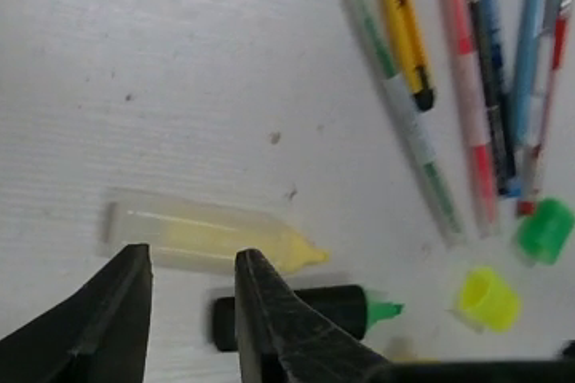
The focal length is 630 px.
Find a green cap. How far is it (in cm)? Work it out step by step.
Location: (542, 233)
Opposite edges: (531, 257), (559, 202)
Size in the image = √((559 - 531)² + (257 - 202)²) = 62 px
True size ≈ 3.5 cm
Distance = focal length · true size / size in the image = 630 · 3.5 / 62 = 35.6 cm
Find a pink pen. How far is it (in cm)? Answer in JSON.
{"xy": [463, 63], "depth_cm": 32.0}
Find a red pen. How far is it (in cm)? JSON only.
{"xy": [532, 165], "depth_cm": 35.0}
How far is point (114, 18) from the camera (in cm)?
24.4
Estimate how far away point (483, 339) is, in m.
0.35
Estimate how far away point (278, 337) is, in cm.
9.0
